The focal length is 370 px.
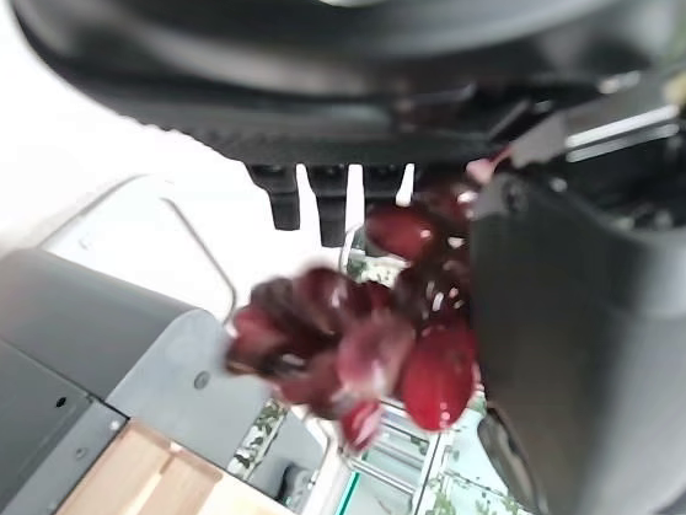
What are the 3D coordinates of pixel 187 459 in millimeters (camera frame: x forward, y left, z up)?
(356, 150, -195)

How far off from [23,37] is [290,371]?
9.7 centimetres

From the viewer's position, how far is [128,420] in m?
0.398

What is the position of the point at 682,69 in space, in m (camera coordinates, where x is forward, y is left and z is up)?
(0.045, -0.040, 0.022)

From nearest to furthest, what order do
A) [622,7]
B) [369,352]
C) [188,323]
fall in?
[622,7], [369,352], [188,323]

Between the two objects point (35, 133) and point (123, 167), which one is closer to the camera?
point (35, 133)

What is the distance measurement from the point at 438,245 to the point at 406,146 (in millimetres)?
40

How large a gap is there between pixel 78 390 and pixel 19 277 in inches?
10.03

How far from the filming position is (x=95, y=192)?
722 mm

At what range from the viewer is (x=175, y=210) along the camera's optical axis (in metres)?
0.835

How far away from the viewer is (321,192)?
0.129m

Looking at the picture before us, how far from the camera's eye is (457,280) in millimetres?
95

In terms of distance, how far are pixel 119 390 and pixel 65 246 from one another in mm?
404

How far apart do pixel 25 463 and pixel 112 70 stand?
1.412 feet

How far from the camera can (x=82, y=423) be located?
35.9 cm

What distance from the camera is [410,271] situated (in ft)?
0.332

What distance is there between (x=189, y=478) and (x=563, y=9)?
0.416m

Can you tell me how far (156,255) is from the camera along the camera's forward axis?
850 mm

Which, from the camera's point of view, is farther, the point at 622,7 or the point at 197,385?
the point at 197,385

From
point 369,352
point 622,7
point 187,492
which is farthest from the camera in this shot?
point 187,492

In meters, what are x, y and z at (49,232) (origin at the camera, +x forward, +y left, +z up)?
(0.669, 0.507, 0.041)

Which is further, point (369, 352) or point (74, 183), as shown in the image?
point (74, 183)

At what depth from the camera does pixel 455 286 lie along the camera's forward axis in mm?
95
